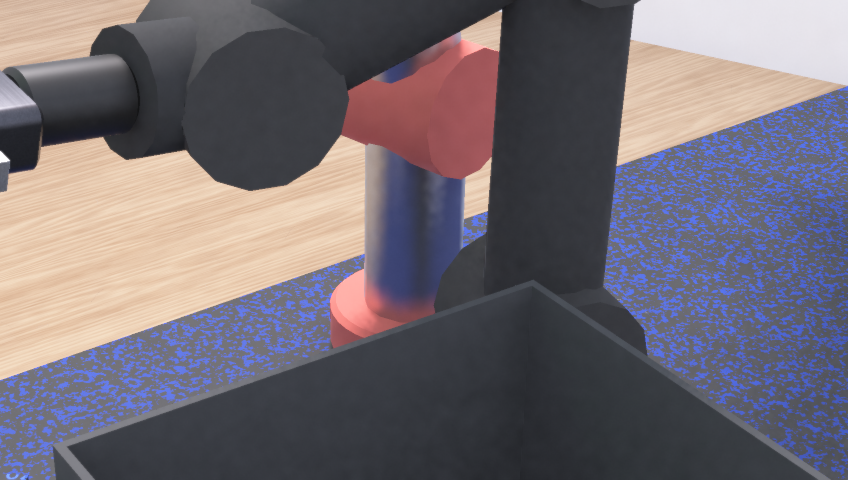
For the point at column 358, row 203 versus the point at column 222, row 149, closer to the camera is the point at column 222, row 149.
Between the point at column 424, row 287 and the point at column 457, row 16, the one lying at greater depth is the point at column 424, row 287.
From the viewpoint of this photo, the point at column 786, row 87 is 334.5 cm away.
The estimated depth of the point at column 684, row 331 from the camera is 121.7 cm.
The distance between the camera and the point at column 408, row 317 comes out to 115.0 cm.
